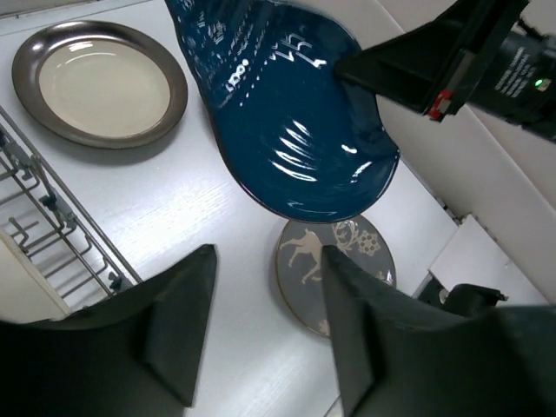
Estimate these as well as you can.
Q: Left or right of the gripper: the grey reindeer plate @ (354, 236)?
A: right
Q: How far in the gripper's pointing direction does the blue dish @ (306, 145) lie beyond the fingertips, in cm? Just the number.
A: 11.9
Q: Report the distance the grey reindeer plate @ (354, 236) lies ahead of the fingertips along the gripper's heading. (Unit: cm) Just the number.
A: 24.3
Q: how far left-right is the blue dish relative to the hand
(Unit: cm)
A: 2.6 right
